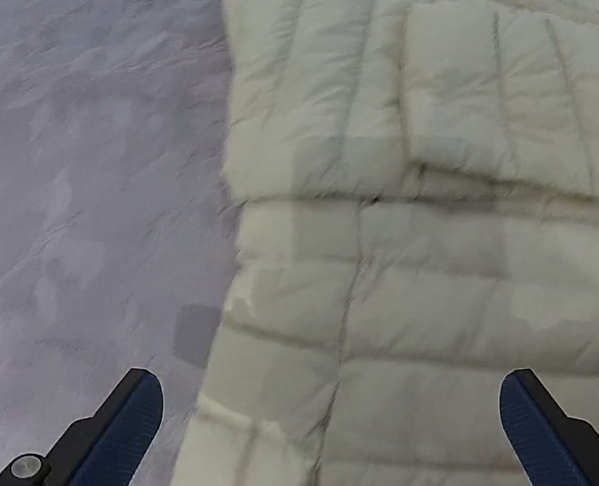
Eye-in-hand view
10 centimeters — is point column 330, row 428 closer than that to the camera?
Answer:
Nope.
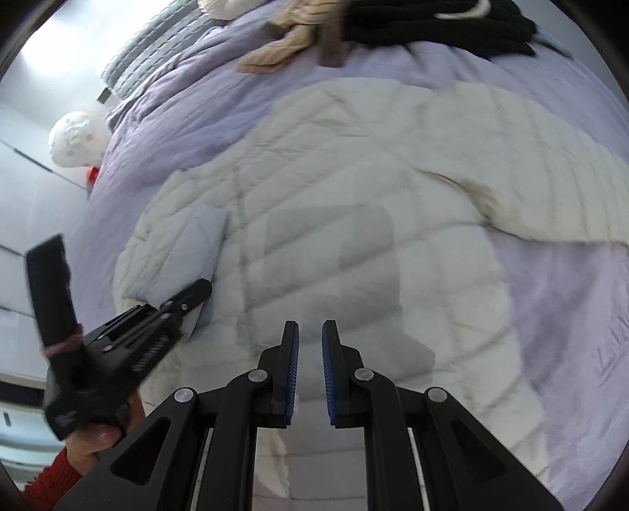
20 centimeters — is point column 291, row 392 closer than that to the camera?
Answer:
Yep.
